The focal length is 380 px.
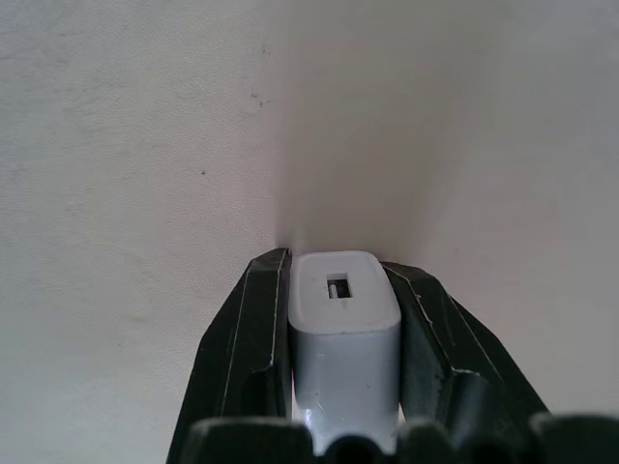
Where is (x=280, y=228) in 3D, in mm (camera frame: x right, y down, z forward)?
(-6, -1, 98)

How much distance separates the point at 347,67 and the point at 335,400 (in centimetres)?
7.1

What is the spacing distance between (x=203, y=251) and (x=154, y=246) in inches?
0.51

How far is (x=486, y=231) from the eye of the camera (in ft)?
0.323

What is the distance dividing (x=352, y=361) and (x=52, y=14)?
3.72 inches

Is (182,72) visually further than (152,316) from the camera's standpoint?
No

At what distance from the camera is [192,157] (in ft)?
0.296

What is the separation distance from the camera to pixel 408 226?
97 mm

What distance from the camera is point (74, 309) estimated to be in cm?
10.8

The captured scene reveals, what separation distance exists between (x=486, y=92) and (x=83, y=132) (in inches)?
3.63

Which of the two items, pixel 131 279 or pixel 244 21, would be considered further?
pixel 131 279

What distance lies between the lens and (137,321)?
0.358ft

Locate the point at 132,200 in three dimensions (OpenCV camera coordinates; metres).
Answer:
(-0.043, -0.008, 0.094)

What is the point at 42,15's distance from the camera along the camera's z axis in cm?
8.0

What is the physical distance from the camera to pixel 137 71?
0.275ft

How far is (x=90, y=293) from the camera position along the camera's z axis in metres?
0.105

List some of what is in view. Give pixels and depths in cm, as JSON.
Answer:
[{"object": "white charger", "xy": [344, 333], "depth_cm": 7.2}]
